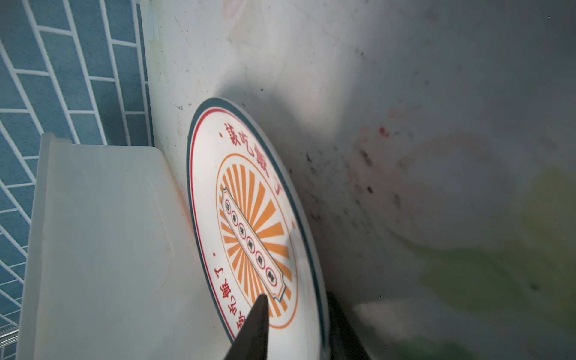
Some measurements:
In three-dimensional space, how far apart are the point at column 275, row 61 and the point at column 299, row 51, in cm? They're about 1.7 cm apart.
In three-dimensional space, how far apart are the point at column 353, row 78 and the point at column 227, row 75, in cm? They're about 10.1 cm apart.
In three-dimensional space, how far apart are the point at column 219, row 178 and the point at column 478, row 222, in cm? They're about 15.1 cm apart.
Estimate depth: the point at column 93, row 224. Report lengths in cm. Somewhere near 23.4 cm.
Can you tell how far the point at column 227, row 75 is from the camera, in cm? Roughly 13.7 cm.
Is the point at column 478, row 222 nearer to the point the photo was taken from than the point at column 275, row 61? Yep.
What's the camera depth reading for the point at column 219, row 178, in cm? About 15.9 cm.
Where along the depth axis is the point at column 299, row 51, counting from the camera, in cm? 8.3 cm, roughly.
